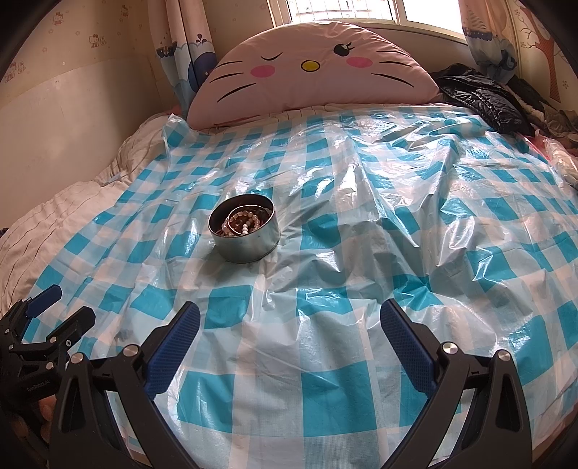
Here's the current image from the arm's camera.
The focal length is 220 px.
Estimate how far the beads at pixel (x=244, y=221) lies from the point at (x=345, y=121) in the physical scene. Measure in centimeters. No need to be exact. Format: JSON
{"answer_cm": 54}
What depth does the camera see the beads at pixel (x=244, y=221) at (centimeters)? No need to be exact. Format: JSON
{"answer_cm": 32}
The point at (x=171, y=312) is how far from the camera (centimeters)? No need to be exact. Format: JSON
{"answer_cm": 24}
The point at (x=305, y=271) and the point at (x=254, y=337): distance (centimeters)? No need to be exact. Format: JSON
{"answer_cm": 10}
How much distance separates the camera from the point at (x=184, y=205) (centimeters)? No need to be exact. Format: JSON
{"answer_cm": 41}
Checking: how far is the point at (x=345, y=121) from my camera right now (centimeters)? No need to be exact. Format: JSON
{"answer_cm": 64}
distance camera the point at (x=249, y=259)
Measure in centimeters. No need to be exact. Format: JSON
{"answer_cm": 29}
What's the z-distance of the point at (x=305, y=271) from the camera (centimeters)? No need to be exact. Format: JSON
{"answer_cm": 26}
